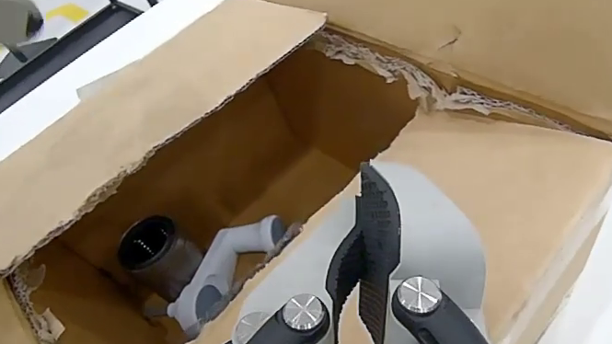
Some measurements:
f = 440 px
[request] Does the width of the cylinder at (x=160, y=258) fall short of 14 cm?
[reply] Yep.
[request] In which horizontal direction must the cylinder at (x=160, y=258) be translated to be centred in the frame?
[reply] Right.
